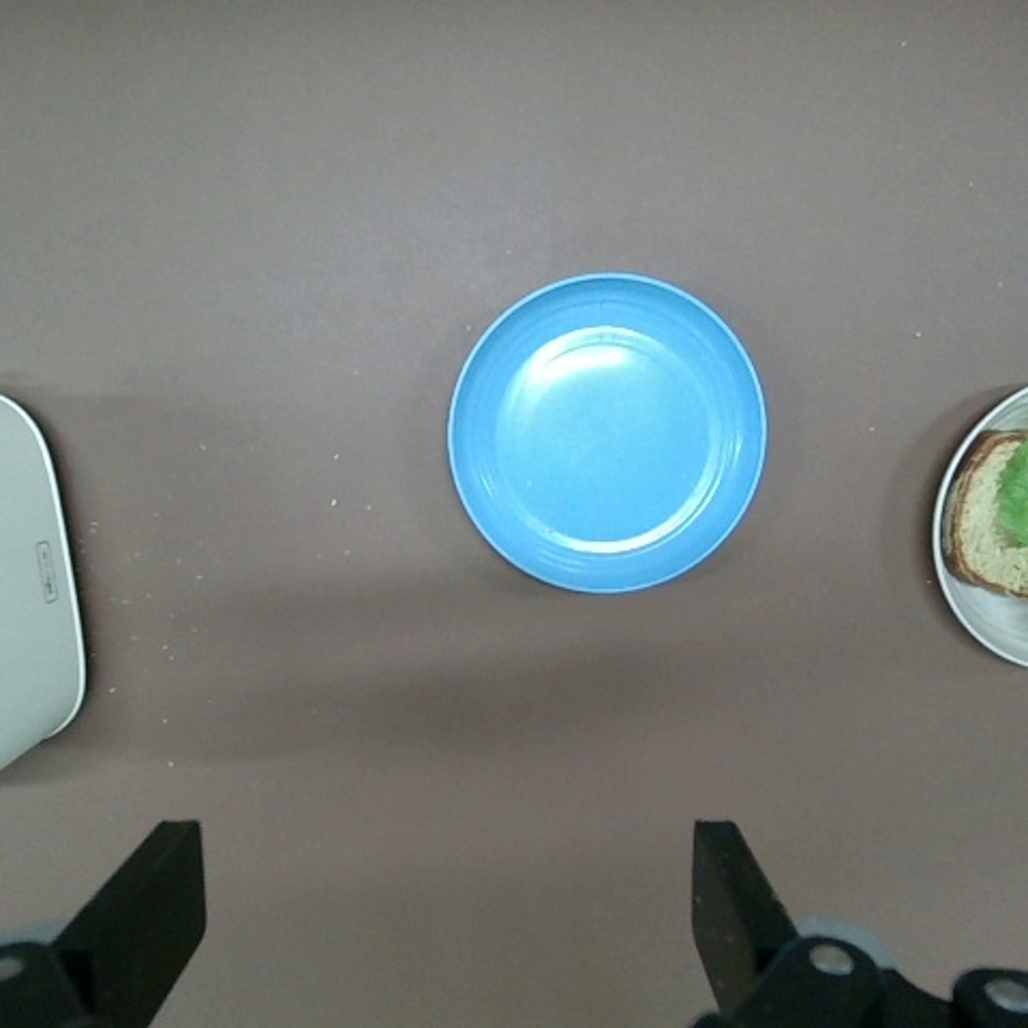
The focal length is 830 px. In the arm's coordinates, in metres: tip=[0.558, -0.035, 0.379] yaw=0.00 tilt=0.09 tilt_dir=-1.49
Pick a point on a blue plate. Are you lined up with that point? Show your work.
Blue plate: at (609, 422)
Going straight down, the gripper lands at: (484, 521)
Gap right in the picture ≈ 0.082 m
Gap up in the picture ≈ 0.060 m
Picture right, in the arm's axes = (cos(yaw), sin(yaw)) = (cos(0.00), sin(0.00)) = (1.000, 0.000)
Picture up, in the arm's axes = (-sin(yaw), cos(yaw)) = (0.000, 1.000)
Move = gap right × picture right + gap up × picture up = 0.082 × (1.000, 0.000) + 0.060 × (0.000, 1.000) = (0.082, 0.060) m
Target = tip + move = (0.558, -0.035) + (0.082, 0.060) = (0.640, 0.025) m
Distance to move = √(0.082² + 0.060²) = 0.102 m
Lined up (within 0.02 m)? 0.102 ≥ 0.02, so no
